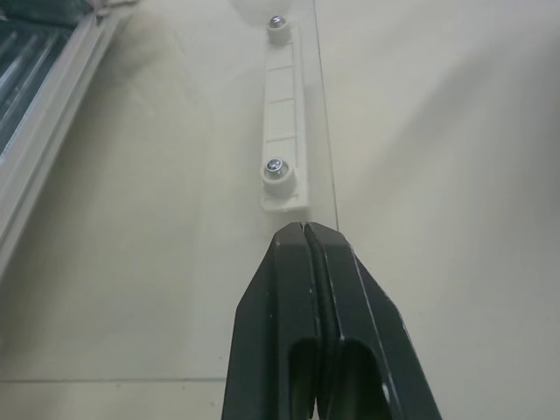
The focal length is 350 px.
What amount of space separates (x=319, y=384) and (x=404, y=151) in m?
0.144

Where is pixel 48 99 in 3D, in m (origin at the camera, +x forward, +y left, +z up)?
(0.181, 0.123, 0.060)

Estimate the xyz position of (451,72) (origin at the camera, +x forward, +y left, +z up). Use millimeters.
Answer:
(209, -105, 85)

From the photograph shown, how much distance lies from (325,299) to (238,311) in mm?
17

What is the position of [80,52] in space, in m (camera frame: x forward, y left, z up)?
(0.210, 0.123, 0.098)

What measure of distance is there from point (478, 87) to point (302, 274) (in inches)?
7.56

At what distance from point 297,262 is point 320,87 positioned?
162 mm

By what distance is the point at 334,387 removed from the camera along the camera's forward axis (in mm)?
60

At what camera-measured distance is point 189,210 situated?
0.179 metres

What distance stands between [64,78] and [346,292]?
20.7 centimetres

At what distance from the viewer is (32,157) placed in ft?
0.526

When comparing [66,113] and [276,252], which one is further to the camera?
[66,113]

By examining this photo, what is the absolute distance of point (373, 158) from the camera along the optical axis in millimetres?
176

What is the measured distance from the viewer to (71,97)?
0.196m

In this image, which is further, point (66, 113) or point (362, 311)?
point (66, 113)

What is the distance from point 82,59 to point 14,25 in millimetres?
73

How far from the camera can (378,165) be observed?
17.3 centimetres

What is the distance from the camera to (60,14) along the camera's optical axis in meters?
0.229

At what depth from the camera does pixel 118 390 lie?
0.134 meters

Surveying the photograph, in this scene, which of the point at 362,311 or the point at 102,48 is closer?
the point at 362,311

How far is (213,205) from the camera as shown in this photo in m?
0.178
